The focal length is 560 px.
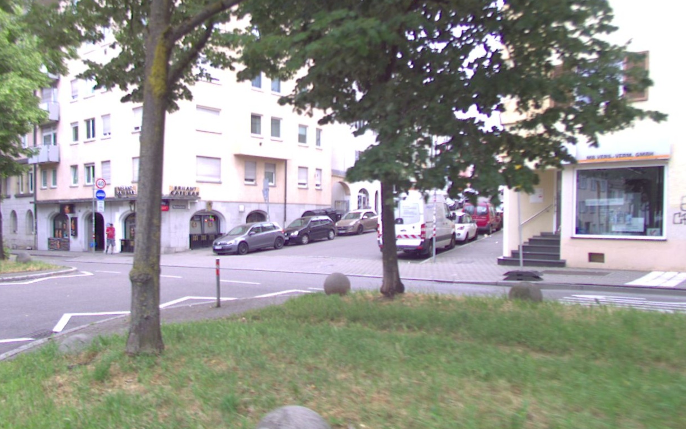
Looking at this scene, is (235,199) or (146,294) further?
(235,199)

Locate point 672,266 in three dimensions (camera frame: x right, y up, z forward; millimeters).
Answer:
(8659, -1354, 15893)

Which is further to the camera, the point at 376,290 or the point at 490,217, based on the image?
the point at 490,217

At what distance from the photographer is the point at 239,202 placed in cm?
3278

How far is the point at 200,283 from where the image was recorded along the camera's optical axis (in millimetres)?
11402

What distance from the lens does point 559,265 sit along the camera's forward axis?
17217mm

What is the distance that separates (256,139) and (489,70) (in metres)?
28.5

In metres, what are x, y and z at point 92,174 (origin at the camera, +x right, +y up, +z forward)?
(-16.00, 2.48, 34.08)

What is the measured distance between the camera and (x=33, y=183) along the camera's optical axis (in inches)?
1537

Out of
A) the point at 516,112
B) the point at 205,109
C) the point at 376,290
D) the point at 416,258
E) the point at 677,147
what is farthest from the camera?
the point at 205,109

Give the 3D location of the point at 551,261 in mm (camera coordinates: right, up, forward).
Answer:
(6167, -1373, 17476)

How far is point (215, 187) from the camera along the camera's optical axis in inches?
1231

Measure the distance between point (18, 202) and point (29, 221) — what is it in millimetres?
2136

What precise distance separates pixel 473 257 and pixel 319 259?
17.6 feet

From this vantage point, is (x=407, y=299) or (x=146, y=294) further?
(x=146, y=294)

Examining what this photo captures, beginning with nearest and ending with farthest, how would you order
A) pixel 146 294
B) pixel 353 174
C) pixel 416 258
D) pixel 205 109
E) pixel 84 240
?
pixel 146 294, pixel 416 258, pixel 205 109, pixel 84 240, pixel 353 174

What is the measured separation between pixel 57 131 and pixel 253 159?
17.0m

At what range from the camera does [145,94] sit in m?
5.26

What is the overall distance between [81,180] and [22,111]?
65.8 ft

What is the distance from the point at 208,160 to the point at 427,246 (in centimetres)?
1468

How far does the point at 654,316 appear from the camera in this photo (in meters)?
5.76

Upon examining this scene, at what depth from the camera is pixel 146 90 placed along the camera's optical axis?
530 cm

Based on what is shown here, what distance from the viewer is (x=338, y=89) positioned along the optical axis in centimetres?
623
